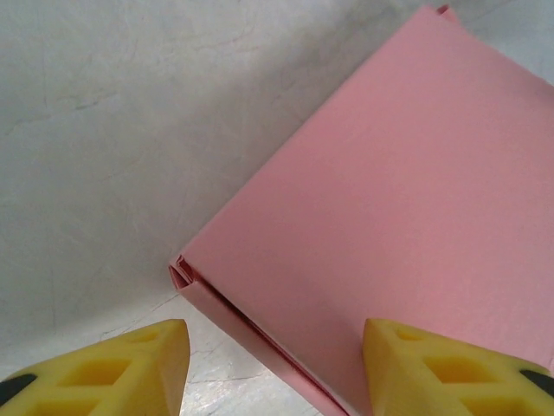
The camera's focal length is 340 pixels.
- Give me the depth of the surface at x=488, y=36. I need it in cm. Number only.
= 22.2
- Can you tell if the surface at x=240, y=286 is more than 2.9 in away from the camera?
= Yes.
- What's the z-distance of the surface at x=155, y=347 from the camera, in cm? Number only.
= 7.3
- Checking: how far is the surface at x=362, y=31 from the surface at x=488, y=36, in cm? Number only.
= 10.6
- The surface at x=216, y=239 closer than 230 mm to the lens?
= Yes.
